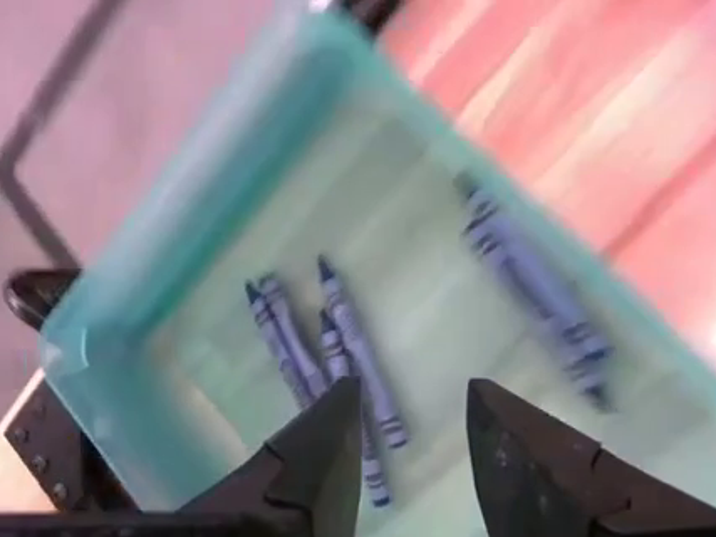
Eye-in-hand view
<question>In the direction the gripper is pointing, how far off is the blue crayon at (337, 304) (centimetres)? Roughly is fine.</question>
<answer>14 cm</answer>
<question>Operator check: the blue crayon at (337, 304) left or right of TCP?</question>
<answer>left</answer>
